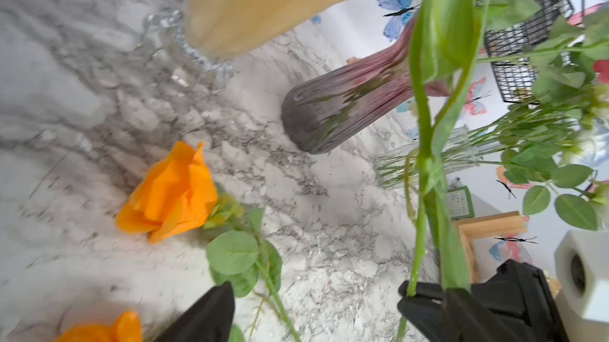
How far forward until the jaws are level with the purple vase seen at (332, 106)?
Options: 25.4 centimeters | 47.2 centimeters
25.4 centimeters
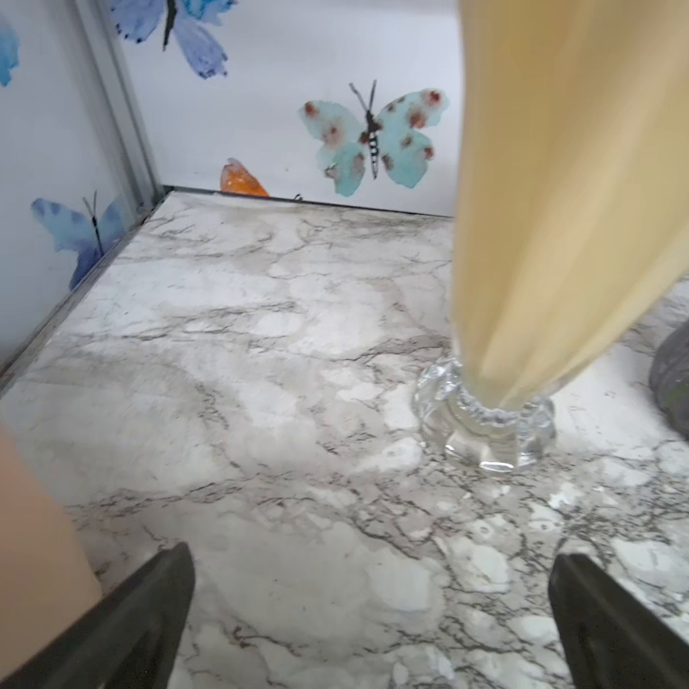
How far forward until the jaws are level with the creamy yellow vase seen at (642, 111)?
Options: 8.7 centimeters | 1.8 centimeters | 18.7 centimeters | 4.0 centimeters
4.0 centimeters
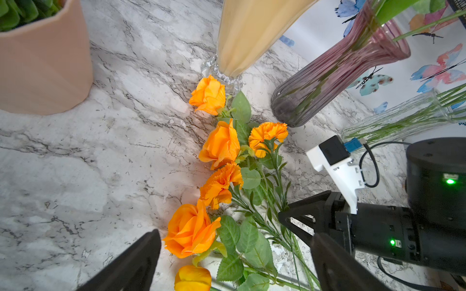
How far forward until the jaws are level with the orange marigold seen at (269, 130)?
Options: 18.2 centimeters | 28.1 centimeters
18.2 centimeters
